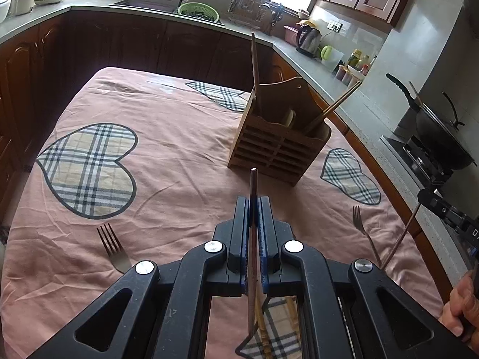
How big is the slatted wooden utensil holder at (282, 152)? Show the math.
Physical size ≈ 20.4 cm
Edges: (268, 175), (303, 78)
Size in the image = √((303 - 268)² + (175 - 78)²) = 103 px
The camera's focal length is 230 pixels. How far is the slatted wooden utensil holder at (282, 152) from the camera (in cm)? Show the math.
Depth = focal length · physical size / size in the image = 230 · 20.4 / 103 = 45.6 cm
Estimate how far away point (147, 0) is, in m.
1.449
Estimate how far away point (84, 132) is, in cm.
35.6
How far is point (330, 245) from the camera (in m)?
0.374
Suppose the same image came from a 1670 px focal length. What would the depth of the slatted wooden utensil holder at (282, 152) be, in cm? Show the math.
Depth = focal length · physical size / size in the image = 1670 · 20.4 / 103 = 330.8 cm
